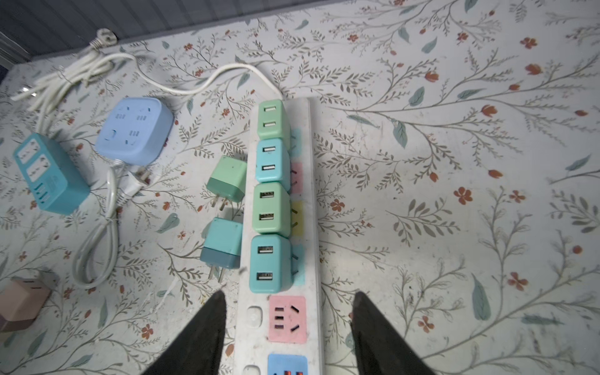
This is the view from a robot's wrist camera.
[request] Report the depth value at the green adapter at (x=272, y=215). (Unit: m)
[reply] The depth is 0.175 metres.
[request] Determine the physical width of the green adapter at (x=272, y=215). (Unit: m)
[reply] Approximately 0.032 metres.
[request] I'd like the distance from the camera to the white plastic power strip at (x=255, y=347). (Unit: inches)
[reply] 7.2 inches, roughly.
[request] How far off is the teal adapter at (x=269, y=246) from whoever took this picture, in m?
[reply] It's about 0.165 metres away.
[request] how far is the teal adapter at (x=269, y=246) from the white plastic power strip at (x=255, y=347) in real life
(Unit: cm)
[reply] The distance is about 9.1 centimetres.
